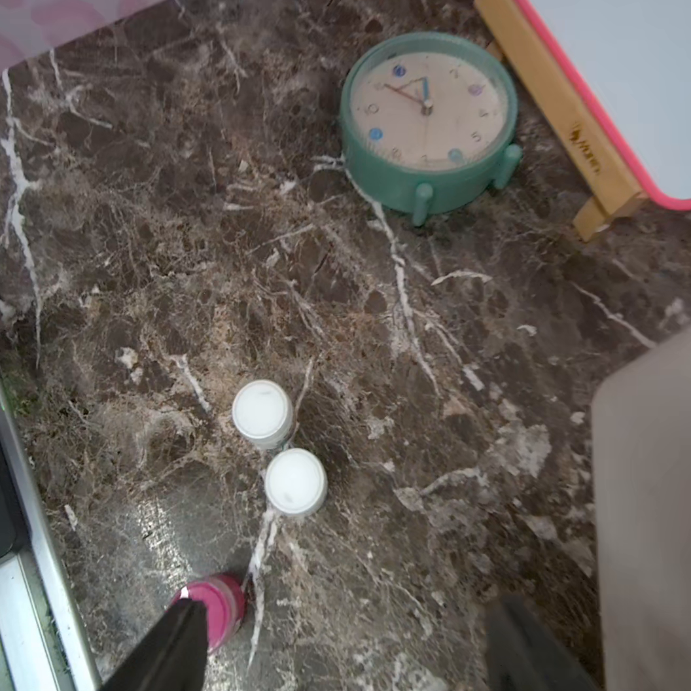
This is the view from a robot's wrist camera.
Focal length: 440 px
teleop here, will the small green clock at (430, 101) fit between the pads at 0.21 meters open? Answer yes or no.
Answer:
Yes.
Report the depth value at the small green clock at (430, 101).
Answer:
12 inches.
